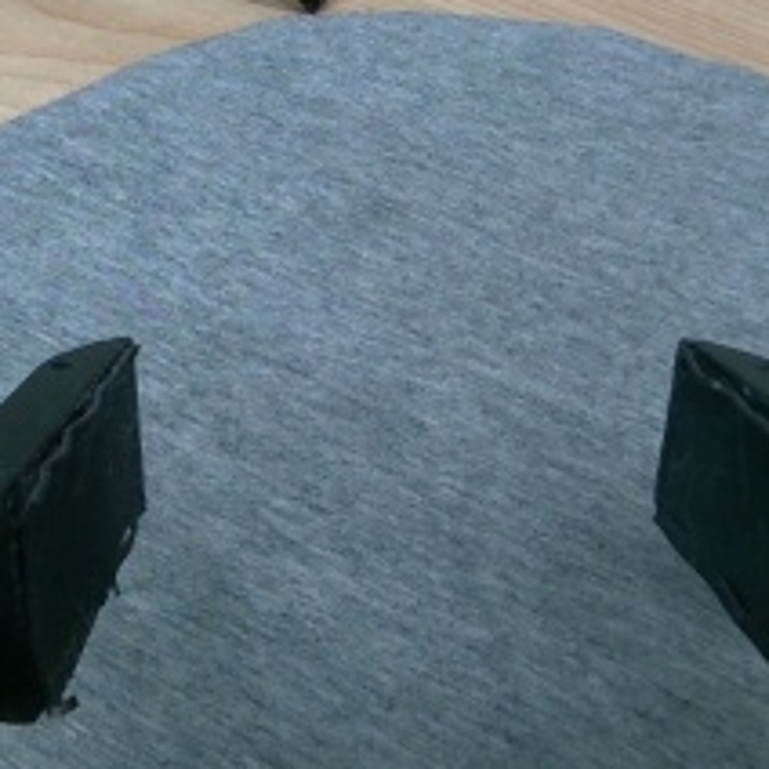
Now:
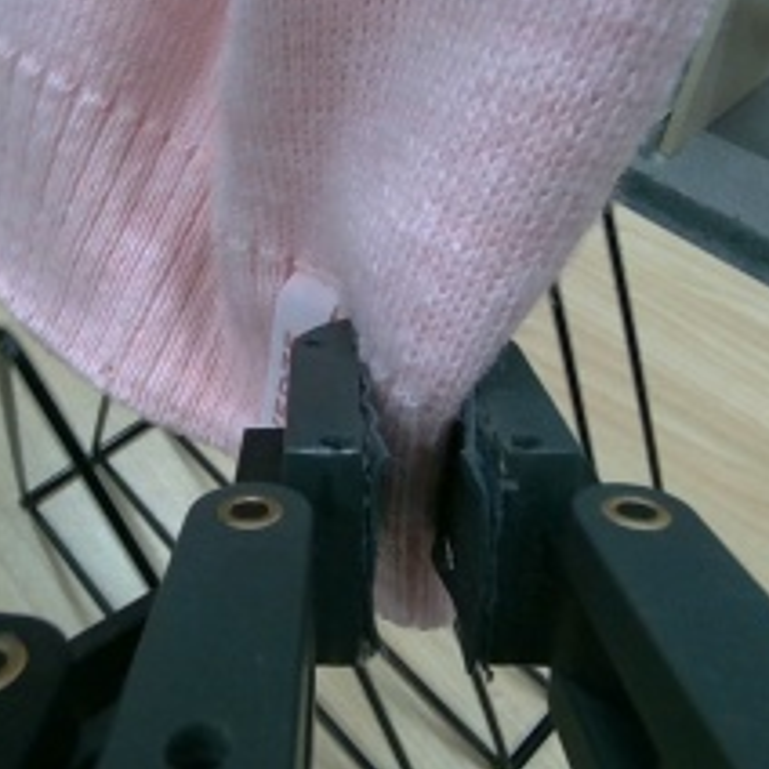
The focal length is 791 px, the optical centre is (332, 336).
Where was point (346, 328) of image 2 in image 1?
moved
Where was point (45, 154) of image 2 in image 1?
out of view
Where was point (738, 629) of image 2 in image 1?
on the gripper
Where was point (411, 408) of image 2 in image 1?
moved
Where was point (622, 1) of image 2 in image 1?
out of view
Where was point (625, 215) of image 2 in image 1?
out of view
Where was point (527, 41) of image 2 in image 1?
out of view
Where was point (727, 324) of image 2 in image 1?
out of view
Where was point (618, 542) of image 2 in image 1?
on the gripper
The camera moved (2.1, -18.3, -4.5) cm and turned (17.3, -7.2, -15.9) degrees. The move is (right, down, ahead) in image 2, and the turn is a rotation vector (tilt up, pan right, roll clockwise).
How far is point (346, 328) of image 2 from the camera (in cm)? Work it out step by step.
In image 1: it moved, so can't triangulate
Estimated depth: about 10.8 cm
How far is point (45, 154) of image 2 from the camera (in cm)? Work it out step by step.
In image 1: out of view, so can't triangulate
Estimated depth: about 14.3 cm
